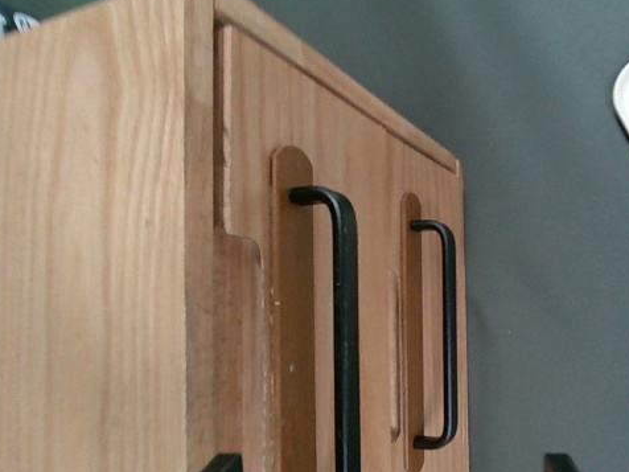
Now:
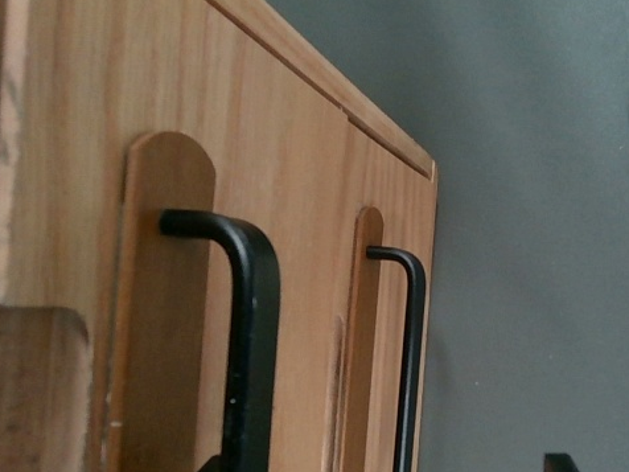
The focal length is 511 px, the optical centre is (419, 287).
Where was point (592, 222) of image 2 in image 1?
[587, 193]
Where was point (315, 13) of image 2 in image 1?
[352, 56]
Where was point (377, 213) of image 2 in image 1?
[415, 198]
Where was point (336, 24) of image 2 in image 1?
[369, 62]
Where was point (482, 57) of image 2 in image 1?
[487, 73]
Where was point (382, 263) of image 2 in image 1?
[422, 235]
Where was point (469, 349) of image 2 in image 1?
[500, 307]
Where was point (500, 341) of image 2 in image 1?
[523, 297]
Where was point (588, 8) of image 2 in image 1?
[566, 24]
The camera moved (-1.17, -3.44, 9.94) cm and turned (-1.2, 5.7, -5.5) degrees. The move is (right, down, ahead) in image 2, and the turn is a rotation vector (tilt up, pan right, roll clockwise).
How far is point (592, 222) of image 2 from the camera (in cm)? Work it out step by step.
In image 1: (587, 193)
Lens distortion: small
Without the rotation = (587, 193) rotated by (1.2, -5.7, 5.5) degrees = (541, 198)
Disparity in x = 541 - 592 = -51 px
Pixels from centre = 541 - 419 = 122 px
Depth = (focal length * move right - pixels from centre * move ahead) / disparity = (511 * (-1.17) - 122 * 9.94) / (-51) = (-597.87 - 1212.68) / (-51) = -1810.55 / (-51) = 35.5 cm
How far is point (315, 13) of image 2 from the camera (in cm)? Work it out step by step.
In image 1: (352, 56)
Lens distortion: small
Without the rotation = (352, 56) rotated by (1.2, -5.7, 5.5) degrees = (322, 31)
Disparity in y = 31 - 13 = 18 px
Pixels from centre = 31 - 287 = -256 px
Depth = (focal length * move down - pixels from centre * move ahead) / disparity = (511 * (-3.44) - (-256) * 9.94) / 18 = (-1757.84 - (-2544.64)) / 18 = 786.8 / 18 = 43.7 cm
